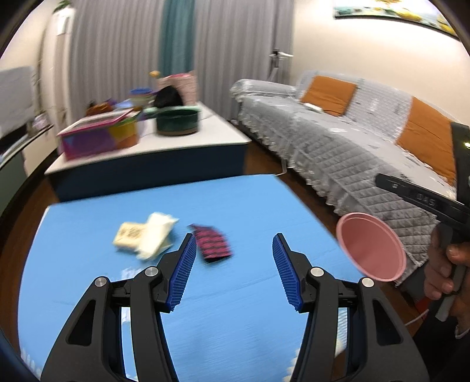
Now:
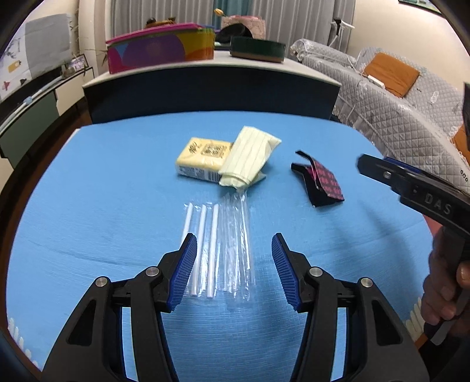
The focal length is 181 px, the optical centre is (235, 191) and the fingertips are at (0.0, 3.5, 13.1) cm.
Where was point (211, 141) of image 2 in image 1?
[134, 225]
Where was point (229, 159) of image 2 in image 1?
[141, 240]
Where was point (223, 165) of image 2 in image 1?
[138, 244]
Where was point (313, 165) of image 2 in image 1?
[198, 235]
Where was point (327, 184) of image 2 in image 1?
[210, 248]
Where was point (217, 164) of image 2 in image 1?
[135, 243]
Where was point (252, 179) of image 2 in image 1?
[153, 253]
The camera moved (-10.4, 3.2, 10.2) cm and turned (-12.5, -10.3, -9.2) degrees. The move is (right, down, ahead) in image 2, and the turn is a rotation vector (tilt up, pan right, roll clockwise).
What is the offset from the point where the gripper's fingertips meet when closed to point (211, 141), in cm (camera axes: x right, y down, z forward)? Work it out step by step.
Match in image 1: (134, 225)
Lens distortion: too large to triangulate
Depth ≈ 22.2 cm
Right of the camera ≈ -3.0 cm
Down from the camera ≈ -6.3 cm
Offset = (right, down, depth) − fingertips = (-3.0, -6.3, 22.2) − (0.0, 3.5, 13.1) = (-3.0, -9.8, 9.1) cm
Would the fingertips close on that exact spot? no
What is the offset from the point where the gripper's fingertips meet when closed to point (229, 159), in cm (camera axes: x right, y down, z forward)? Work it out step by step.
Match in image 1: (141, 240)
Lens distortion: too large to triangulate
Depth ≈ 18.7 cm
Right of the camera = (x − centre x) × depth ÷ focal length = (229 − 235) × 18.7 ÷ 181 = -0.6 cm
Down from the camera = (y − centre y) × depth ÷ focal length = (159 − 191) × 18.7 ÷ 181 = -3.3 cm
Offset = (right, down, depth) − fingertips = (-0.6, -3.3, 18.7) − (0.0, 3.5, 13.1) = (-0.6, -6.8, 5.6) cm
Would the fingertips close on that exact spot? no
